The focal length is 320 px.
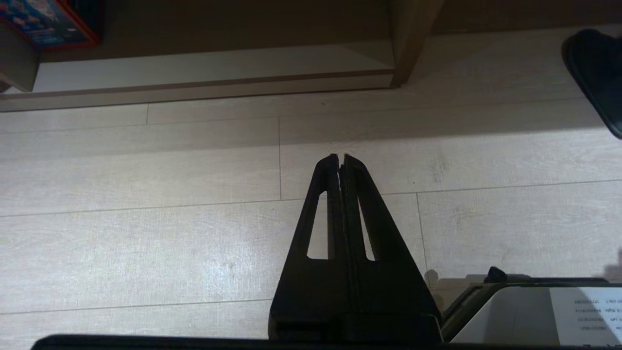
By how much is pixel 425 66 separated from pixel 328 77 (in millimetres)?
245

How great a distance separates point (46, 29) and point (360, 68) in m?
0.643

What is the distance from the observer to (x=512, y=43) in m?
0.749

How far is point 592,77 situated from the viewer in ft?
2.305

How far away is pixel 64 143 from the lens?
710 millimetres

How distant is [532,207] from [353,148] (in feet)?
1.276

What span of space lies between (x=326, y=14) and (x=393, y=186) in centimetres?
40.4

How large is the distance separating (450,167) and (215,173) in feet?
1.668

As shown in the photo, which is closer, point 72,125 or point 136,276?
point 136,276

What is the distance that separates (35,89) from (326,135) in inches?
24.93

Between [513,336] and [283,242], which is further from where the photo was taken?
[283,242]

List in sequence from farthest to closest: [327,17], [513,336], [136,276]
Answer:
[327,17] → [136,276] → [513,336]

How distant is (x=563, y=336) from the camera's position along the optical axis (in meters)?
0.367

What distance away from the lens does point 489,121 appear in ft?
2.300

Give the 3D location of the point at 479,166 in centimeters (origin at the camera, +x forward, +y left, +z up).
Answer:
(67.6, -35.8, 2.3)

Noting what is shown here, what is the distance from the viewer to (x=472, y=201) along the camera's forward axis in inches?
25.86

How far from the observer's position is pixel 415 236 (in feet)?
2.098

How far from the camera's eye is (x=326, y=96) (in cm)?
72.9

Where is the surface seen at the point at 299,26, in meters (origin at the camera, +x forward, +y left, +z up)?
(0.689, 0.031, 0.329)

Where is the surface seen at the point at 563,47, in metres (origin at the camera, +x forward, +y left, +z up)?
(0.742, -0.591, 0.305)

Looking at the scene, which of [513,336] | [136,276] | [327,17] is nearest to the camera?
[513,336]

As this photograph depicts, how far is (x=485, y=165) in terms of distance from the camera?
67.7 cm

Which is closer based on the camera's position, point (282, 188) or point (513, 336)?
point (513, 336)
